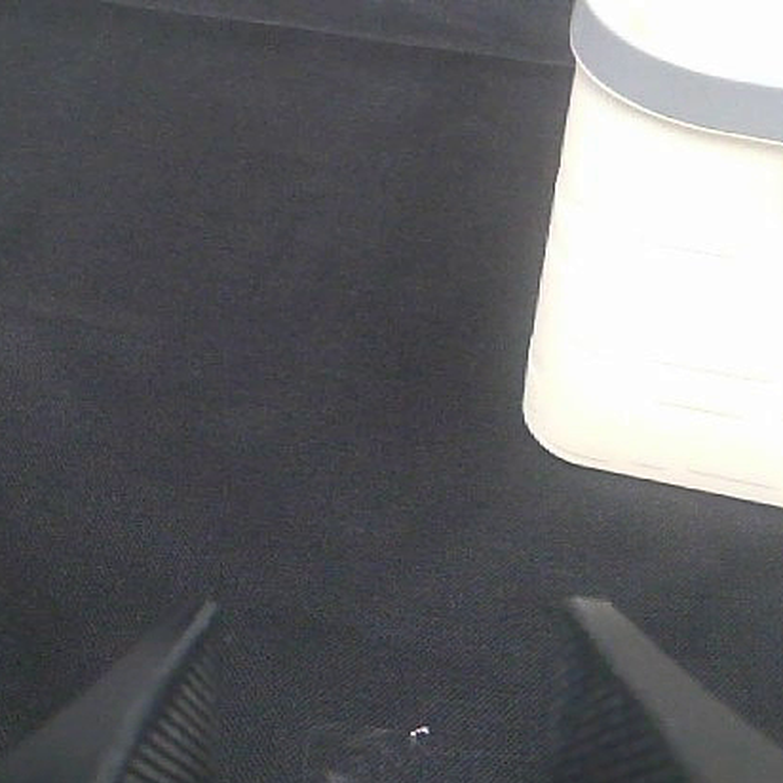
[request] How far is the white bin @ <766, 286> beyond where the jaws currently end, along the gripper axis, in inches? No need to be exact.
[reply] 9 inches ahead.
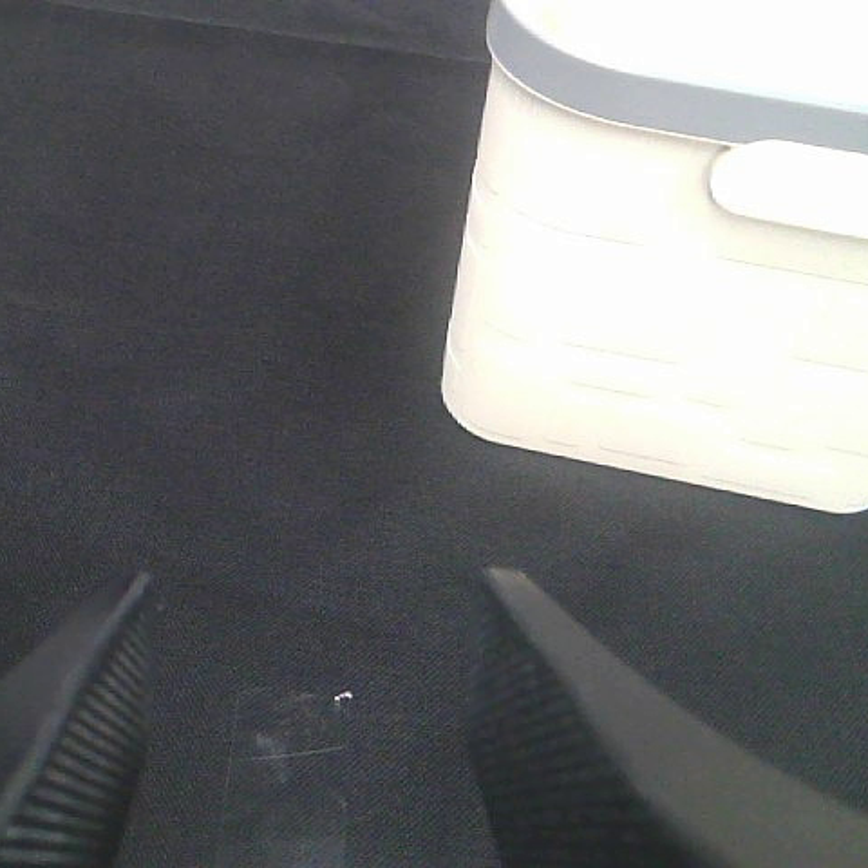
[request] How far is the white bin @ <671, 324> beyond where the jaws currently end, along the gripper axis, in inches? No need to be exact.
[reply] 9 inches ahead.
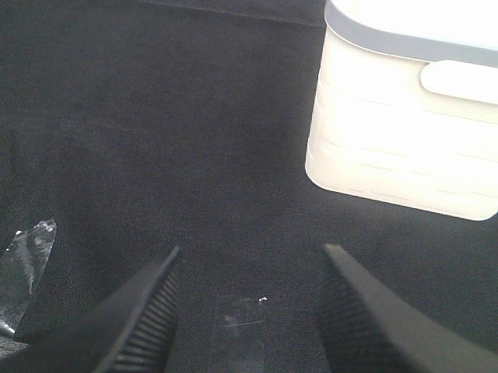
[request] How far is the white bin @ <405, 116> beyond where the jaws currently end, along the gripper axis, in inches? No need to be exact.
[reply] 9 inches ahead.
